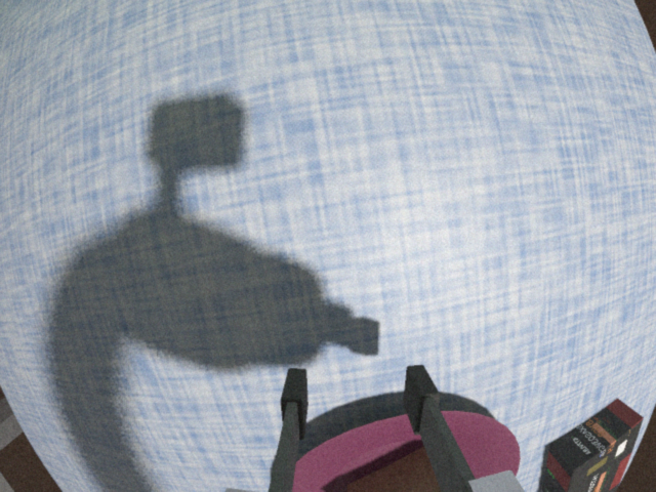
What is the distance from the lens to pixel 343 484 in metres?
0.19

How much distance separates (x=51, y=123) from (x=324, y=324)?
0.25 meters

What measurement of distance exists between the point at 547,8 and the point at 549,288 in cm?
21.1

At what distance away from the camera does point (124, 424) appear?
0.624 feet

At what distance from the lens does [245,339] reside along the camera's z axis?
0.18 m

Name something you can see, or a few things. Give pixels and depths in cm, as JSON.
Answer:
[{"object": "box", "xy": [593, 452], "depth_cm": 15.2}]

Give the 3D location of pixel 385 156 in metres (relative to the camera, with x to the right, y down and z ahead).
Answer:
(0.032, -0.049, 0.164)

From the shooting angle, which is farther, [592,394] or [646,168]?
[592,394]

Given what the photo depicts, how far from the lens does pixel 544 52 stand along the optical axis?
0.15m

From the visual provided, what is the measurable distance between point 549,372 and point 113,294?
0.32 metres

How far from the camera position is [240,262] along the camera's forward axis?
17.2 cm

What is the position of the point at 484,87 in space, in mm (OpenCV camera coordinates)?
(95, -96, 157)

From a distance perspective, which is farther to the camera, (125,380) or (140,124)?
(125,380)

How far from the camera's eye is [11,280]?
0.18 metres

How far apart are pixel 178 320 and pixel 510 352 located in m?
0.22

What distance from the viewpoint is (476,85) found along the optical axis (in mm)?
157

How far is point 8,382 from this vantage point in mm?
193
